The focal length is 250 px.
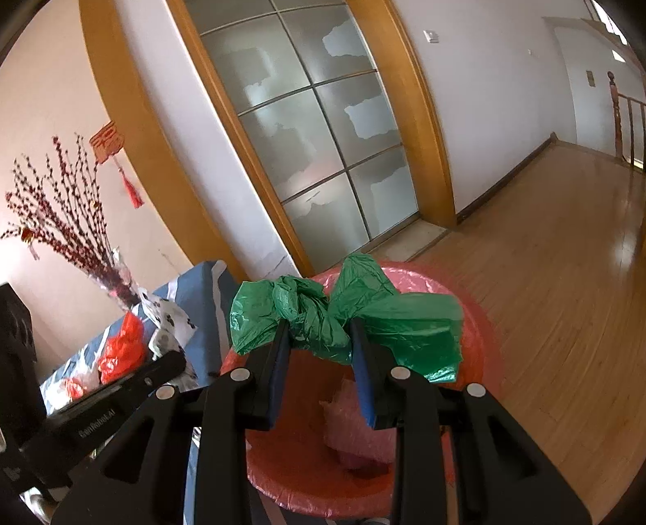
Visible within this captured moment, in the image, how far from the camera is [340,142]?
4.168 feet

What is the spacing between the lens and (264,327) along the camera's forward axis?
126 millimetres

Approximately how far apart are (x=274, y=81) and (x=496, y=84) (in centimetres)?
165.0

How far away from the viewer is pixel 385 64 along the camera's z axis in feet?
3.51

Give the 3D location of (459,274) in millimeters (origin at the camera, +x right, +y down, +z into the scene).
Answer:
(715, 64, 1194)

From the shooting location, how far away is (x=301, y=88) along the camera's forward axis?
1.06m

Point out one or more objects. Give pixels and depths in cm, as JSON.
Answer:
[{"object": "green bag", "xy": [362, 312], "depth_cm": 11.8}, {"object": "red basket", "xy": [481, 324], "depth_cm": 18.6}]

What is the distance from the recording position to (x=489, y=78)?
1.17 meters

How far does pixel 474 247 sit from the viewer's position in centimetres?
129.5

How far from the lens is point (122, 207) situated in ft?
2.28

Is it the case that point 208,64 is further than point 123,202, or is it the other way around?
point 123,202

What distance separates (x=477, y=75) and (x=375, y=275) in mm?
1911

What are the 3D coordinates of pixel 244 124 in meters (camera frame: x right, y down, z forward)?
(-0.371, -0.655, 1.033)

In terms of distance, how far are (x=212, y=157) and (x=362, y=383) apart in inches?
36.26

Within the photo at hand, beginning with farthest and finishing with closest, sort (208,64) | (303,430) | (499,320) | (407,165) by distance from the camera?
(407,165)
(499,320)
(208,64)
(303,430)

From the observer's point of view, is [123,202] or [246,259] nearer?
[123,202]

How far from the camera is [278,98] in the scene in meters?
1.04

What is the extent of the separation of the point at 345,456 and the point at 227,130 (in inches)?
37.75
